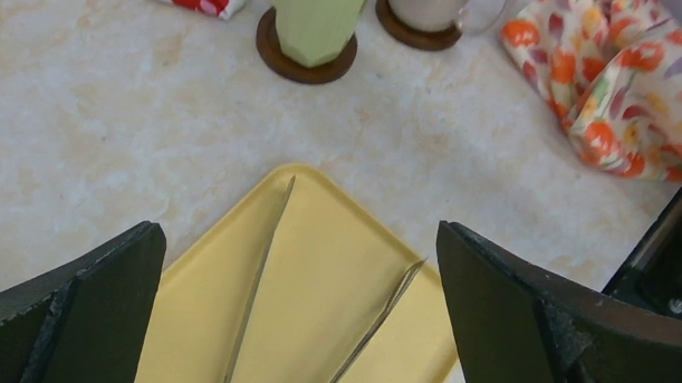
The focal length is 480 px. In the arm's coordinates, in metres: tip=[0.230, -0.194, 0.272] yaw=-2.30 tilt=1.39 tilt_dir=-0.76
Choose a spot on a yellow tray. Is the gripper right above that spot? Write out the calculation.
Yellow tray: at (341, 260)
Where the gripper would land: (245, 359)
Offset right in the picture ~ 0.078 m
Offset up in the picture ~ 0.083 m
Picture right, in the arm's axes = (cos(yaw), sin(yaw)) = (cos(-2.30), sin(-2.30)) = (-0.666, -0.746)
Picture up, in the arm's axes = (-sin(yaw), cos(yaw)) = (0.746, -0.666)
Move = offset right * picture right + offset up * picture up = 0.078 * (-0.666, -0.746) + 0.083 * (0.746, -0.666) = (0.010, -0.113) m
Goal = tip + move = (0.230, -0.194) + (0.010, -0.113) = (0.240, -0.307) m
Length of the move = sqrt(0.010**2 + (-0.113)**2) = 0.113 m
Lined up (within 0.02 m)? 0.113 >= 0.02, so no
